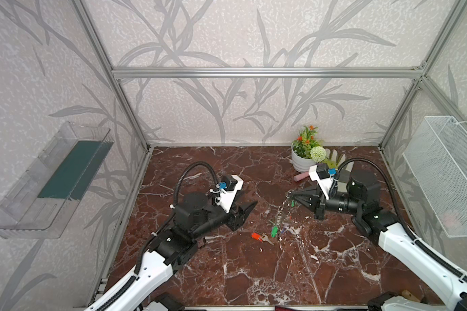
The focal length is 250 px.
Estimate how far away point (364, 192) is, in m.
0.593
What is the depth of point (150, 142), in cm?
126.6
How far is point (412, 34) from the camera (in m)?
0.887
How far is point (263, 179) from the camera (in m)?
1.111
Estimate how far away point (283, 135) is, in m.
1.247
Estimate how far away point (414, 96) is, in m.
1.036
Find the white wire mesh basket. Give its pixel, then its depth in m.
(465, 192), 0.654 m
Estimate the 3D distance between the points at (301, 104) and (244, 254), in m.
0.679
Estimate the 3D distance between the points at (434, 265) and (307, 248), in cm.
47.6
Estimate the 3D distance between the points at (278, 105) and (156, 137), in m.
0.630
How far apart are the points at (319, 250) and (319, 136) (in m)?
0.586
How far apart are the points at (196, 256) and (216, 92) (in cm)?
66.1
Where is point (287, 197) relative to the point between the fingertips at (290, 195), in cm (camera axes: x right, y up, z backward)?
-0.8, -0.9, -1.0
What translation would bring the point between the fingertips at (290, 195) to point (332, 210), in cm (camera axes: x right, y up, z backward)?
10.5, -3.5, 5.1
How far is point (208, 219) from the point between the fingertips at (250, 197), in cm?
15.3
